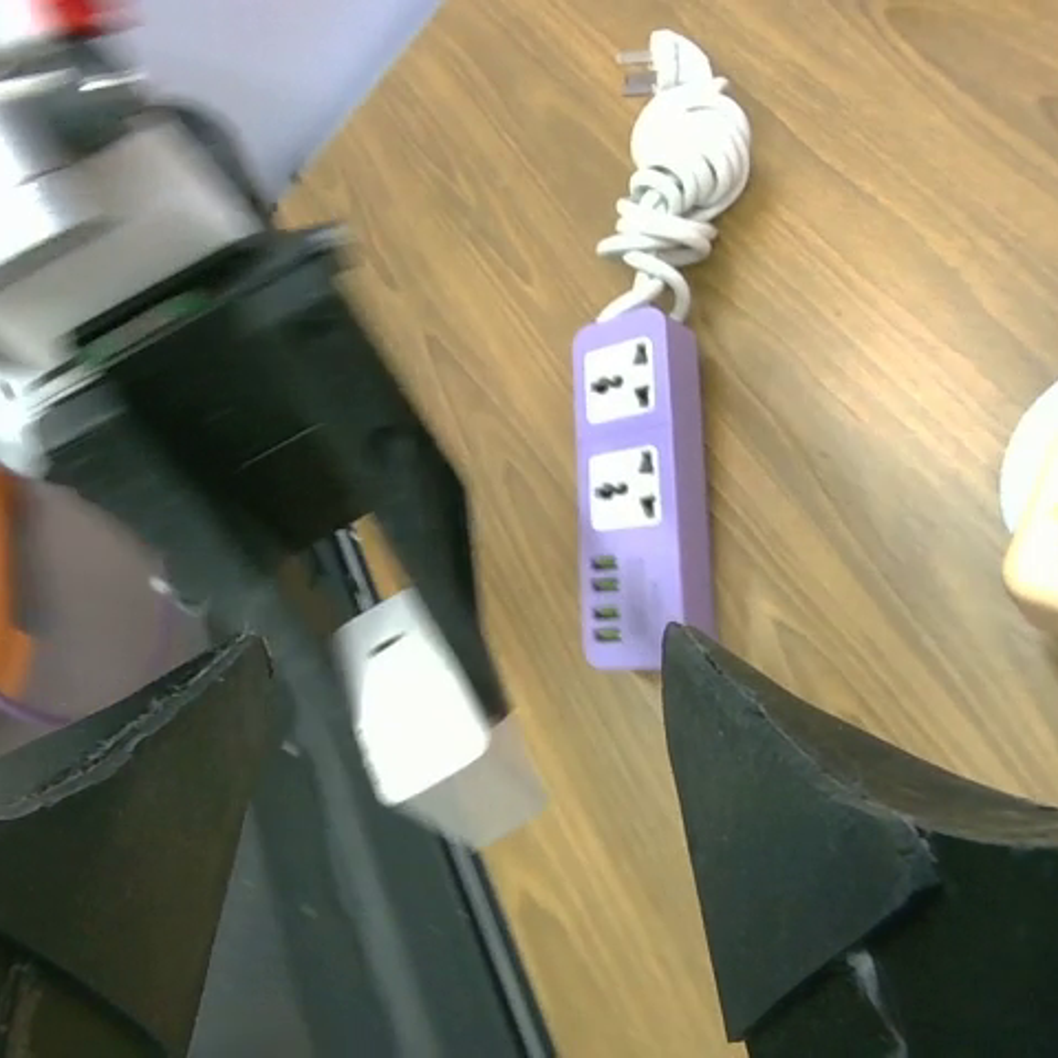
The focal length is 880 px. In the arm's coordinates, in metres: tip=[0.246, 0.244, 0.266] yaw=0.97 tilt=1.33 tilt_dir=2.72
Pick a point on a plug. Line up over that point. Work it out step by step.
Plug: at (673, 60)
Going straight down, the gripper lands at: (850, 782)
Offset right in the image ≈ -0.015 m
Offset up in the image ≈ 0.339 m
Image right, in the arm's axes = (cos(yaw), sin(yaw)) = (cos(0.97), sin(0.97)) = (0.565, 0.825)
Image up, in the arm's axes = (-sin(yaw), cos(yaw)) = (-0.825, 0.565)
Move = offset right · image right + offset up · image up = -0.015 · (0.565, 0.825) + 0.339 · (-0.825, 0.565) = (-0.288, 0.179) m
New position = tip + move = (0.246, 0.244) + (-0.288, 0.179) = (-0.042, 0.423) m
Distance to move = √((-0.288)² + 0.179²) = 0.339 m
Already lined up (within 0.02 m)? 0.339 ≥ 0.02, so no
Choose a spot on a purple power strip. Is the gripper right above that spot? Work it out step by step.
Purple power strip: at (644, 501)
Going straight down, the gripper lands at: (850, 782)
Offset right in the image ≈ -0.058 m
Offset up in the image ≈ 0.118 m
Image right, in the arm's axes = (cos(yaw), sin(yaw)) = (cos(0.97), sin(0.97)) = (0.565, 0.825)
Image up, in the arm's axes = (-sin(yaw), cos(yaw)) = (-0.825, 0.565)
Move = offset right · image right + offset up · image up = -0.058 · (0.565, 0.825) + 0.118 · (-0.825, 0.565) = (-0.130, 0.019) m
New position = tip + move = (0.246, 0.244) + (-0.130, 0.019) = (0.116, 0.263) m
Distance to move = √((-0.130)² + 0.019²) = 0.131 m
Lined up (within 0.02 m)? 0.131 ≥ 0.02, so no
